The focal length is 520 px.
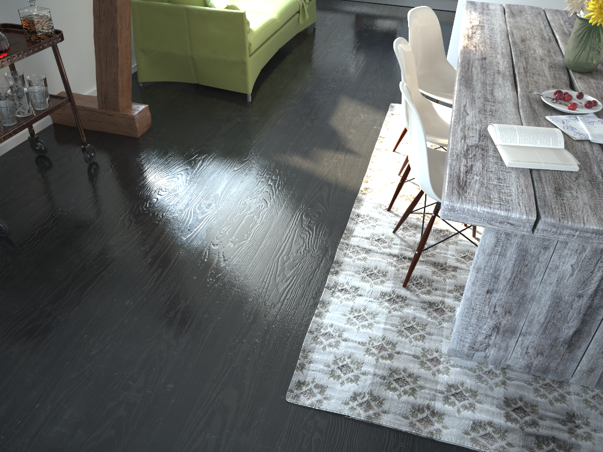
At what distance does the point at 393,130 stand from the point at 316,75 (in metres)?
1.13

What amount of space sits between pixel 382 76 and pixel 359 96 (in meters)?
0.52

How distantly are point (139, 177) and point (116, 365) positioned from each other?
130cm

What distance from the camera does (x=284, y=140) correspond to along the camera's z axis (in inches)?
130

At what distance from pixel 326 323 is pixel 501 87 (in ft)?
3.72

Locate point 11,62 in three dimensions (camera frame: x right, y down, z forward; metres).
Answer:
(-1.25, -0.71, 2.25)

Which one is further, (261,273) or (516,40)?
(516,40)

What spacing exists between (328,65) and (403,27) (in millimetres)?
1539

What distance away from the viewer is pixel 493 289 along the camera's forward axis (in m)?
1.70

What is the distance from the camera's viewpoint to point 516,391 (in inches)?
71.1

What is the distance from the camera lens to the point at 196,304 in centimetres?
210

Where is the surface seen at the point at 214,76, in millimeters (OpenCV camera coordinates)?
(-631, -1088, 3791)

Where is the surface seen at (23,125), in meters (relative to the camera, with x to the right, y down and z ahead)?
(-1.30, -0.47, 2.44)

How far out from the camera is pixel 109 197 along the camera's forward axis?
270cm

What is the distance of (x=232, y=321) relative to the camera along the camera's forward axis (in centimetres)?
203

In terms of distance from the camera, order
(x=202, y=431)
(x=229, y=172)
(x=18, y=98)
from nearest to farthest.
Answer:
1. (x=202, y=431)
2. (x=18, y=98)
3. (x=229, y=172)

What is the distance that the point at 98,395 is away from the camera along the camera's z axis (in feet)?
5.70

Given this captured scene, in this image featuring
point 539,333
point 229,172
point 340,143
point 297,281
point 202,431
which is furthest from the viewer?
point 340,143

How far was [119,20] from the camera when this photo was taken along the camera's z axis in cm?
288

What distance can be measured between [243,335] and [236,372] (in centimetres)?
18

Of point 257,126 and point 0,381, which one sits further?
point 257,126

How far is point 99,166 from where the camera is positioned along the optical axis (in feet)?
9.69

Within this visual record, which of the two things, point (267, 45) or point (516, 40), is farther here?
point (267, 45)
